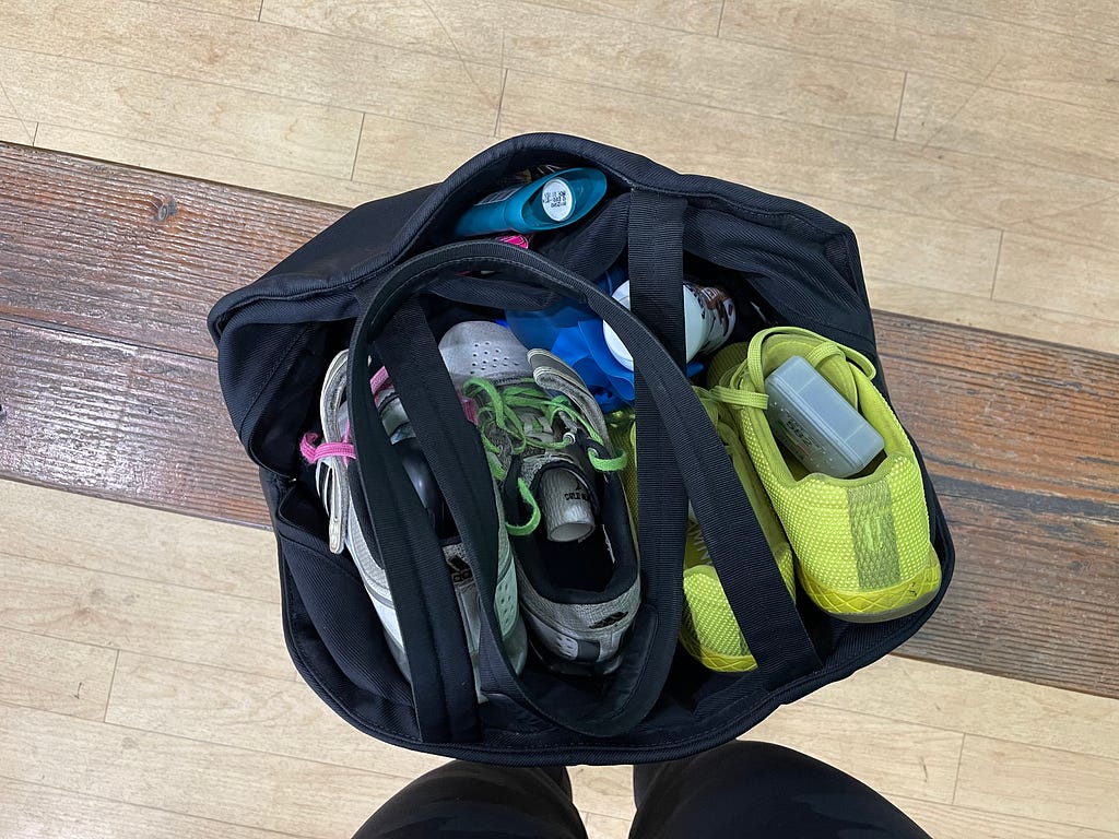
- check: width of the gray running shoe at (567, 503) < 0.048 m? Reply YES or NO.
- NO
- Give an estimate of the distance between the gray rectangular device at (819, 422) and the neon yellow sneaker at (827, 510). (in meters)
- 0.069 m
- Before I do anything, I need to know how wide the gray rectangular device is. (in meters)
- 0.051 m
